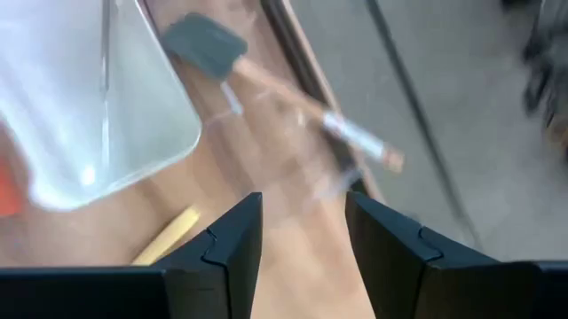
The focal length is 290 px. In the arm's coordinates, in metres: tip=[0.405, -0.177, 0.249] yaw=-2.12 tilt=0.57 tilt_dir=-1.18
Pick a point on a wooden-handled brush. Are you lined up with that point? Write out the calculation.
Wooden-handled brush: pixel (267, 84)
Going straight down, the gripper lands at: (215, 190)
Gap right in the picture ≈ 0.045 m
Gap up in the picture ≈ 0.118 m
Picture right, in the arm's axes = (cos(yaw), sin(yaw)) = (cos(-2.12), sin(-2.12)) = (-0.522, -0.853)
Picture up, in the arm's axes = (-sin(yaw), cos(yaw)) = (0.853, -0.522)
Move = gap right × picture right + gap up × picture up = 0.045 × (-0.522, -0.853) + 0.118 × (0.853, -0.522) = (0.077, -0.100) m
Target = tip + move = (0.405, -0.177) + (0.077, -0.100) = (0.482, -0.277) m
Length of the move = √(0.077² + (-0.100)²) = 0.126 m
Lined up (within 0.02 m)? 0.126 ≥ 0.02, so no
